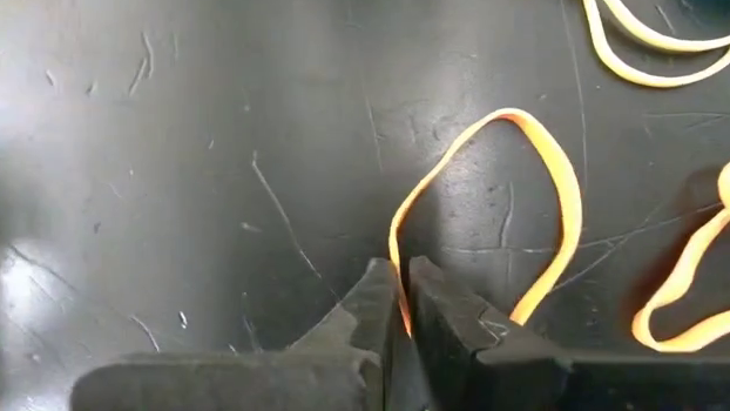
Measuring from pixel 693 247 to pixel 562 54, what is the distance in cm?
6.1

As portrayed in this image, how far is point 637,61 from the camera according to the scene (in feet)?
0.324

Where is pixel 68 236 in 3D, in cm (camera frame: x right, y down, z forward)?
(-8.6, 0.9, 11.0)

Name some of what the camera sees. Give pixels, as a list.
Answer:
- orange band (540,203)

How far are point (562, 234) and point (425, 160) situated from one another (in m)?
0.041

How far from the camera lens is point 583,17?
100 millimetres

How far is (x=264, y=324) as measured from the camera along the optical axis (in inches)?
4.16

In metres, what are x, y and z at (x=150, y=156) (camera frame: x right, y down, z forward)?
(-0.061, -0.014, 0.108)

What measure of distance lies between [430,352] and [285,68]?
0.269 feet

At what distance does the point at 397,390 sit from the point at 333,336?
5.1 cm

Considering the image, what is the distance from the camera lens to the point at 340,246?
104mm

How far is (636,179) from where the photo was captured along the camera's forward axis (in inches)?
3.88

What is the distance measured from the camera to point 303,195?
10.5cm

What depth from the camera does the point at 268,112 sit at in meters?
0.106

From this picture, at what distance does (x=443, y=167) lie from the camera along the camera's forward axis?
0.102 metres
